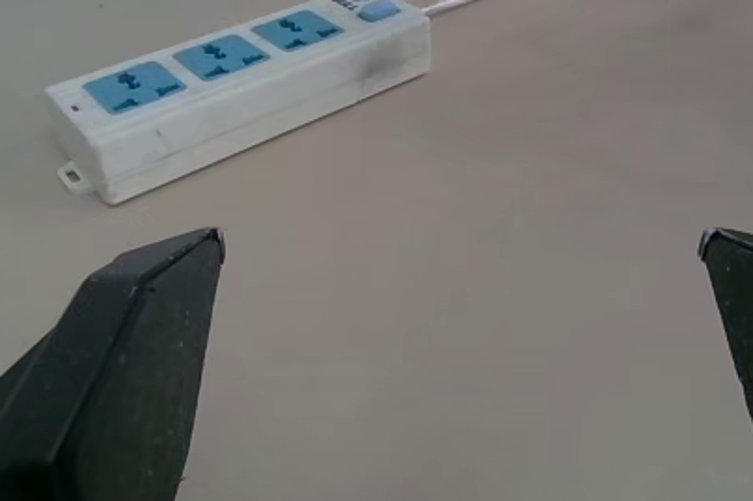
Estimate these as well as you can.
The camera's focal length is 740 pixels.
What length does the power strip @ [144, 121] have?
Answer: About 17.8 cm.
how far is the blue switch @ [381, 10] from the power strip @ [144, 121] in real life
Answer: About 13.1 cm.
Is the blue switch @ [381, 10] farther from the camera than the power strip @ [144, 121], or is it the other way around?
Answer: The blue switch.
